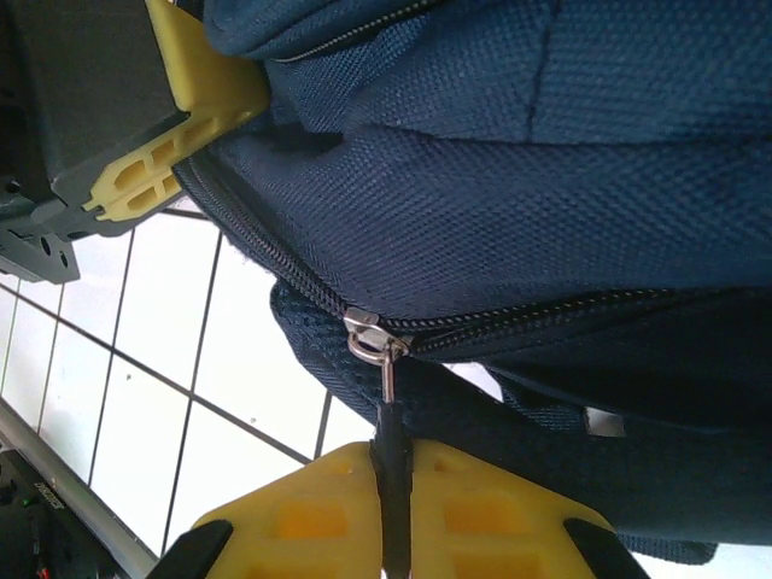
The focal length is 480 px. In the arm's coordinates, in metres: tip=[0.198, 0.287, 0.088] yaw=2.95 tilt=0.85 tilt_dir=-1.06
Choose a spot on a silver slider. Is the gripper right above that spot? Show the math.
Silver slider: pixel (366, 338)
Spot straight below the gripper: (536, 427)
Offset right in the image ~ -0.005 m
Offset up in the image ~ 0.026 m
Image right, in the arm's axes = (cos(yaw), sin(yaw)) = (cos(2.95), sin(2.95)) = (-0.982, 0.190)
Image up, in the arm's axes = (-sin(yaw), cos(yaw)) = (-0.190, -0.982)
Move = offset right * image right + offset up * image up = -0.005 * (-0.982, 0.190) + 0.026 * (-0.190, -0.982) = (0.000, -0.026) m
Goal = tip + move = (0.198, 0.287) + (0.000, -0.026) = (0.198, 0.261) m
Length of the move = sqrt(0.000**2 + (-0.026)**2) = 0.026 m
Lined up (within 0.02 m)? 0.026 >= 0.02, so no
